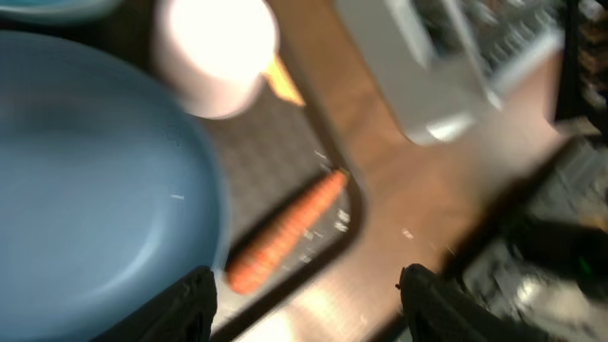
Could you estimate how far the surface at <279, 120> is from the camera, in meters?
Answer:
0.261 meters.
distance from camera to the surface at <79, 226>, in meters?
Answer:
0.205 meters.
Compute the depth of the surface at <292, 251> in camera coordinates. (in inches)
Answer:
10.5 inches.
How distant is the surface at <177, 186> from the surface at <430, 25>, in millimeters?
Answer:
222 millimeters.
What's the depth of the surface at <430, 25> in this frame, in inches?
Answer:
9.0 inches.
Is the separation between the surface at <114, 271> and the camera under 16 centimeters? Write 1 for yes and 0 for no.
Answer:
0
